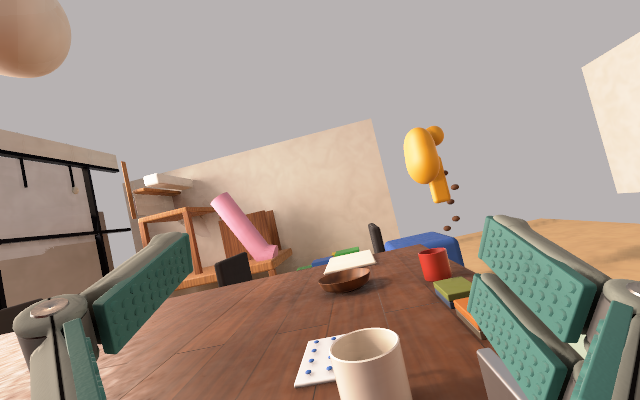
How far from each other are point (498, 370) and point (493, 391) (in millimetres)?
27

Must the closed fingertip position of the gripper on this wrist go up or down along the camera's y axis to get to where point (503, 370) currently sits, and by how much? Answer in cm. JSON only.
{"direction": "down", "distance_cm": 10.0}

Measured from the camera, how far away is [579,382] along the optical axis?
0.054 metres

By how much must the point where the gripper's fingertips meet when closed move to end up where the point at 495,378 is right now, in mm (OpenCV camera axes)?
(125, 107, 94)

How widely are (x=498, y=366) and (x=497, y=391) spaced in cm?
1.8

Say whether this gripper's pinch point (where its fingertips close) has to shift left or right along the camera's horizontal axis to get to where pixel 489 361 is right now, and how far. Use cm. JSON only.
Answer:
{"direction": "right", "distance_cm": 12.8}

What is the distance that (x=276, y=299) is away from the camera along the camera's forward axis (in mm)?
1210

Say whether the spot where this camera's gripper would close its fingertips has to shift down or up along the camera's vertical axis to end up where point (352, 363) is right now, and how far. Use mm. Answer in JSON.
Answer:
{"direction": "down", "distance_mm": 180}

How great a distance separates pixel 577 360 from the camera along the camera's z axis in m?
0.085

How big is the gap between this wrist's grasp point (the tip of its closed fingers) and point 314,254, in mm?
6121

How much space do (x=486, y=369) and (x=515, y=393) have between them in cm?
4.4

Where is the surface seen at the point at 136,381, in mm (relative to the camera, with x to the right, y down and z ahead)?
(-443, 438, 724)

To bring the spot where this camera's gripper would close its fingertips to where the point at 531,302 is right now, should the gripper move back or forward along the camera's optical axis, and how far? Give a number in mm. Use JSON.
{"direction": "back", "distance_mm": 37}

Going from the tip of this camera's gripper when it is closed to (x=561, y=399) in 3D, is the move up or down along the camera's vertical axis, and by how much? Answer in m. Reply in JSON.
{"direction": "down", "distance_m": 0.034}

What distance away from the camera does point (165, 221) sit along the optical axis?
6.009 meters

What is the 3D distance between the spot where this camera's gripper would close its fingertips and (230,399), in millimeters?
564

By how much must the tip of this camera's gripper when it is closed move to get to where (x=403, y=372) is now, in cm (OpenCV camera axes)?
(10.5, 20.1, 26.5)

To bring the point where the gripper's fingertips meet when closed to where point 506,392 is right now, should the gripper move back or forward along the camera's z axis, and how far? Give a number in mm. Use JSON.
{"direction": "forward", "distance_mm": 78}

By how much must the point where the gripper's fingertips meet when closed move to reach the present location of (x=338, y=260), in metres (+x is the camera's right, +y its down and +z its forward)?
(0.101, 0.322, 1.593)

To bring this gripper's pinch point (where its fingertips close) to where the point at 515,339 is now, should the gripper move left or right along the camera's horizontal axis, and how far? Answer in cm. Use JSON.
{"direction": "right", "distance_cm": 5.9}
